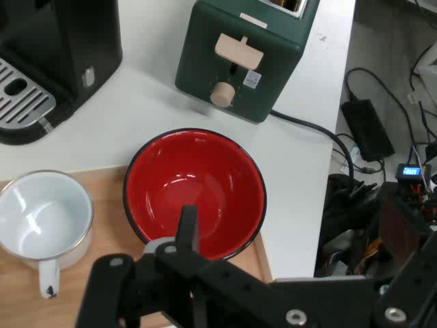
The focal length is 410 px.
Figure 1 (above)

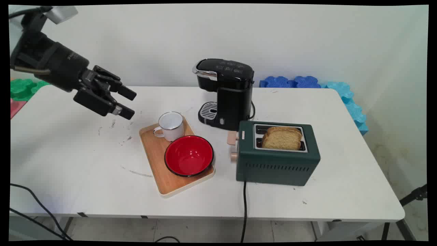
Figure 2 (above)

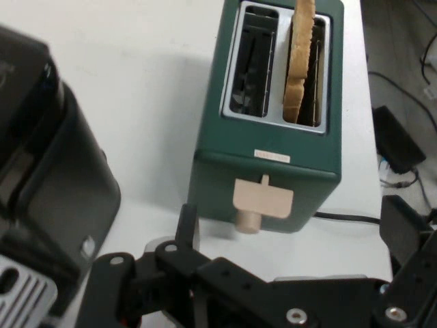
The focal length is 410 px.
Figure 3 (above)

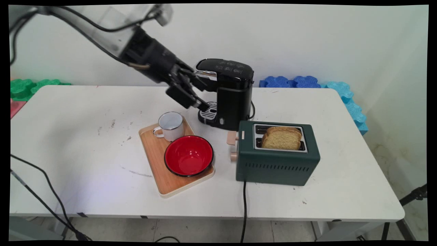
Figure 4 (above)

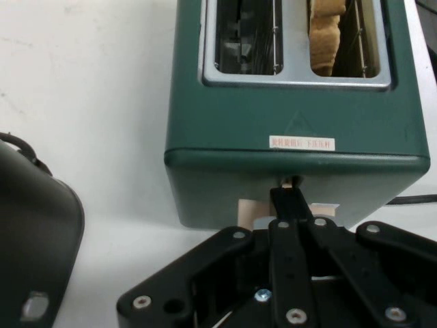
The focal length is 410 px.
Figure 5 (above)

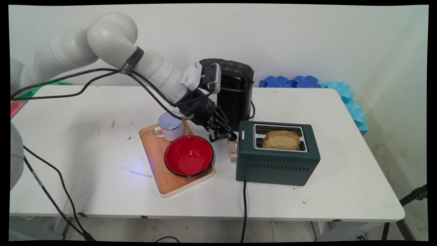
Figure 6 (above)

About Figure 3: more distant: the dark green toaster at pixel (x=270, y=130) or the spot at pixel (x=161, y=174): spot at pixel (x=161, y=174)
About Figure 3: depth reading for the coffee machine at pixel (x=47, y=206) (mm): 308
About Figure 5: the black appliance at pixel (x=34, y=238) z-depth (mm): 260
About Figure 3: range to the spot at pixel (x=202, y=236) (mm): 474
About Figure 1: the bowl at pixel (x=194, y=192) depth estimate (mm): 501
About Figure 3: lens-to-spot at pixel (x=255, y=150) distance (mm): 347
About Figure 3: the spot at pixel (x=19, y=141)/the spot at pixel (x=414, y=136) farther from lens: spot at pixel (x=414, y=136)
